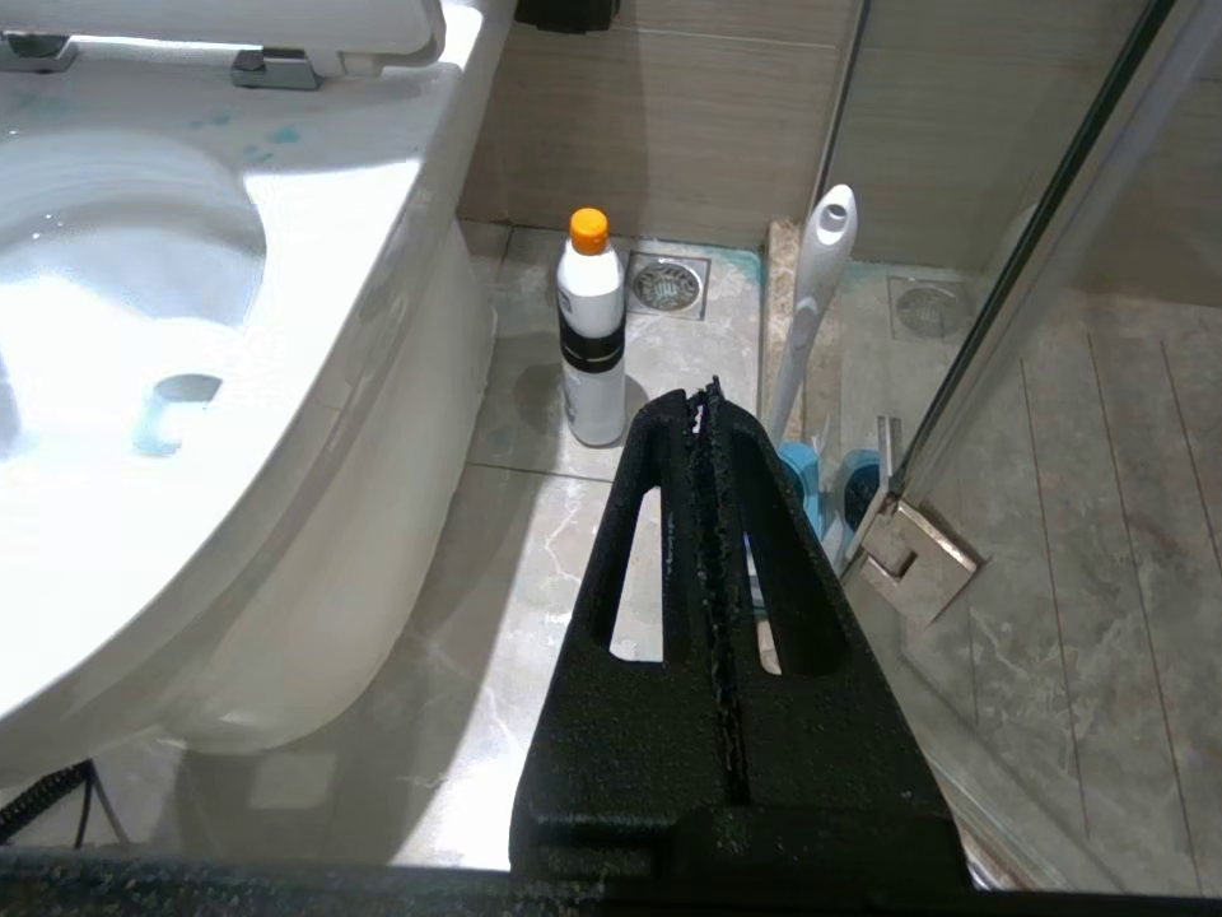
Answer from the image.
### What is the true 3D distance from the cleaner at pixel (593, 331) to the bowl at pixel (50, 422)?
43.2 cm

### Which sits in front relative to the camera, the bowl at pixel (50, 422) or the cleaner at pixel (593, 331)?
The bowl

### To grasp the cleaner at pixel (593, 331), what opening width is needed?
6.1 cm

